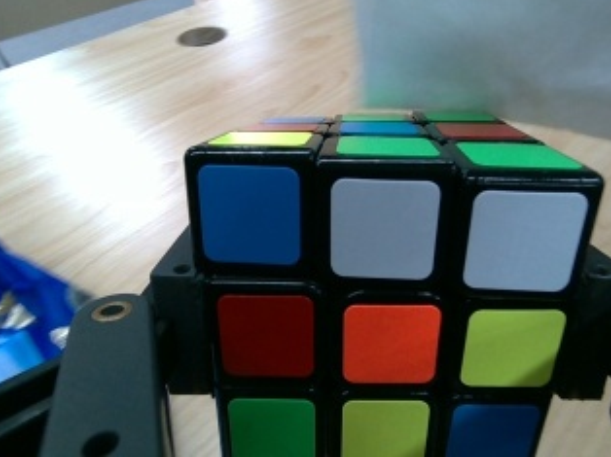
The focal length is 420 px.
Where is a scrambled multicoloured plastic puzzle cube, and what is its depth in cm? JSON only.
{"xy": [390, 273], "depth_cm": 6.9}
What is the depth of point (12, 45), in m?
1.288
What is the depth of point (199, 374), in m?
0.076
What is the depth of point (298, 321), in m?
0.072
